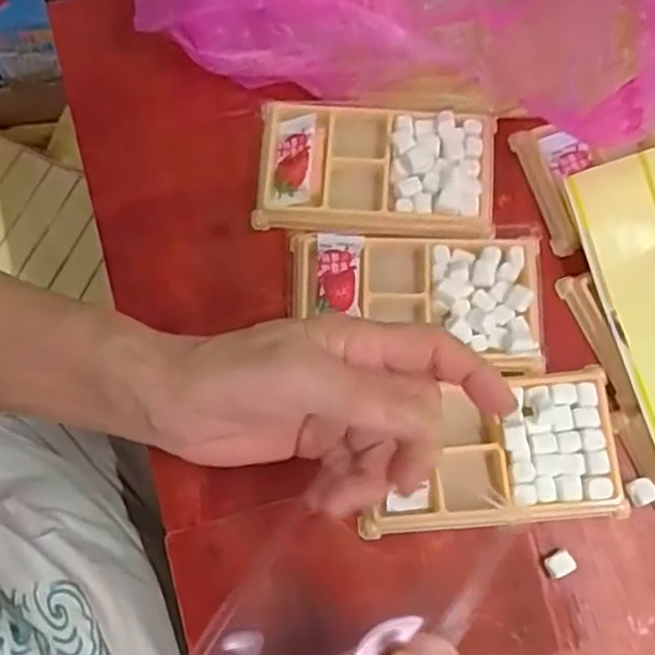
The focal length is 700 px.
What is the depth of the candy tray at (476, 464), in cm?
36.8
